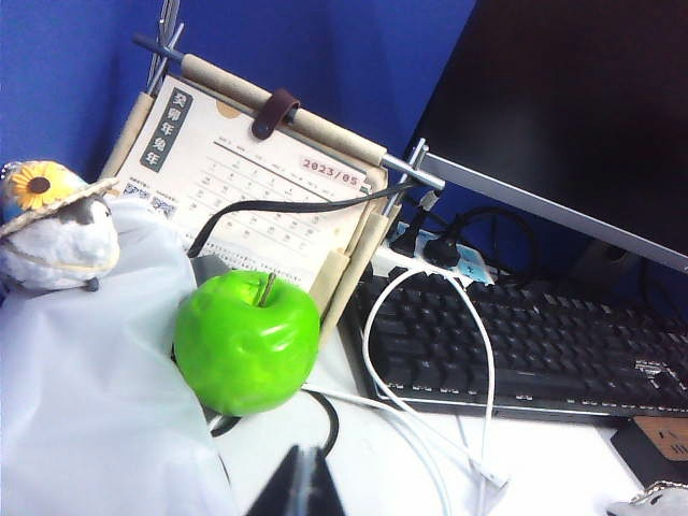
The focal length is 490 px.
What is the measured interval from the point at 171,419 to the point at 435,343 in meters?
0.208

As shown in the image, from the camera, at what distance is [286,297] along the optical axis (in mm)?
279

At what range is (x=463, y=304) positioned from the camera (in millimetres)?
440

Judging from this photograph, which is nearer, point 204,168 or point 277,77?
point 204,168

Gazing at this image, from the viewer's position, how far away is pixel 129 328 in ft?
0.845

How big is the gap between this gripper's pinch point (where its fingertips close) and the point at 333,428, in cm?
23.3

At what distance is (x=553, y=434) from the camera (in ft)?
1.329

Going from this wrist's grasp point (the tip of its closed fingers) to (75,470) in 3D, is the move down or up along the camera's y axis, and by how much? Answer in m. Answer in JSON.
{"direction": "down", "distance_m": 0.045}

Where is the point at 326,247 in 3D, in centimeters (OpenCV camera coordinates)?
(-1.9, -0.8, 34.8)

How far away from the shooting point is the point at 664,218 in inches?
17.54

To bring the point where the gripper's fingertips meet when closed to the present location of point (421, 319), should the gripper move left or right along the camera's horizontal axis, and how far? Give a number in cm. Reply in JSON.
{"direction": "right", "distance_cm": 6.6}

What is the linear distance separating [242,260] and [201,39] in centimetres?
27.2

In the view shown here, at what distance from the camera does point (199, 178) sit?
0.348m

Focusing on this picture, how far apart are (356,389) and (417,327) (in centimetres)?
7.0

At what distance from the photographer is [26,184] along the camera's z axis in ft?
0.789

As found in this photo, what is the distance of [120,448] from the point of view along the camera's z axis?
8.28 inches

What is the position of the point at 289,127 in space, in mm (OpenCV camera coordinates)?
(-45, -94, 348)

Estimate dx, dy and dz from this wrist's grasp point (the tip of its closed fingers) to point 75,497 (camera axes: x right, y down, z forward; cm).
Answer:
(-9.7, 5.3, 9.2)

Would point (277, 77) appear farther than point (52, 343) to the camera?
Yes

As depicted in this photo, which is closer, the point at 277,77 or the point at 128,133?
the point at 128,133

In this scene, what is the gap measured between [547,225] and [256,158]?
0.384 meters

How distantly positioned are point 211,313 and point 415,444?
6.75 inches

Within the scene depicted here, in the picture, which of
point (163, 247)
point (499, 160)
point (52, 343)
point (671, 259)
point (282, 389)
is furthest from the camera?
point (671, 259)

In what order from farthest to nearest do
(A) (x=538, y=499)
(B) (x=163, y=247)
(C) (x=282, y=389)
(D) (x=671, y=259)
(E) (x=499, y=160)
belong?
(D) (x=671, y=259) → (E) (x=499, y=160) → (A) (x=538, y=499) → (B) (x=163, y=247) → (C) (x=282, y=389)

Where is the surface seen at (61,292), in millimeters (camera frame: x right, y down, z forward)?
(-151, 17, 254)

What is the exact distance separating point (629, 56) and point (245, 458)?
390 millimetres

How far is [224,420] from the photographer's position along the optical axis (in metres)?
0.289
